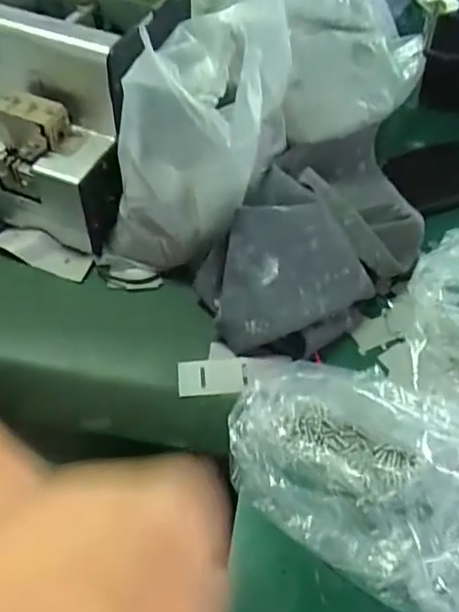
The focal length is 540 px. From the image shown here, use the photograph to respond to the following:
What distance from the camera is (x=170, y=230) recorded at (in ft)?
1.293

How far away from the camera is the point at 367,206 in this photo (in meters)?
0.440

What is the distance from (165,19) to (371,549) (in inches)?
15.21

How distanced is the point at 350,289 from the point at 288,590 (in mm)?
200

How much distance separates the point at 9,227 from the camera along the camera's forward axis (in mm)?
447

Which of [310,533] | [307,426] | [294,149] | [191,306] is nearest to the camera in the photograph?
[310,533]

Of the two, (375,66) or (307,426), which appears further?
(375,66)

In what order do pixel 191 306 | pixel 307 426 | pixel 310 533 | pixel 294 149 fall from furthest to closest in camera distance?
pixel 294 149, pixel 191 306, pixel 307 426, pixel 310 533

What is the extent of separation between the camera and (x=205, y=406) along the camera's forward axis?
36.3cm

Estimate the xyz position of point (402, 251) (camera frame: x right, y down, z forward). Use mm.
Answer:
(140, -43, 439)

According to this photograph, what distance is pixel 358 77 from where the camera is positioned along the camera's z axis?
1.609 ft

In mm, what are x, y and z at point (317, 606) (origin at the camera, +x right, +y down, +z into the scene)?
(50, 171, 303)

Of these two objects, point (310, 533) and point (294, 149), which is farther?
point (294, 149)

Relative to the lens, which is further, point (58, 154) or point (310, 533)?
point (58, 154)

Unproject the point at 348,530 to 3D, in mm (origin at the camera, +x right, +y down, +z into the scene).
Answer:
(71, 136, 325)

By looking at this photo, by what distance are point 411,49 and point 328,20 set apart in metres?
0.127

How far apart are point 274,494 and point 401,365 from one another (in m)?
0.140

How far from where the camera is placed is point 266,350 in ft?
1.238

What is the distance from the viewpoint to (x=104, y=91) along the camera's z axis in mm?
384

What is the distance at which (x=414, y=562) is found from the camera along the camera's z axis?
1.022 feet

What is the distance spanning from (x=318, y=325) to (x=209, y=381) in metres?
0.086

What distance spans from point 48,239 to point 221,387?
0.192 m

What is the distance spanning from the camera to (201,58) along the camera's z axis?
378mm
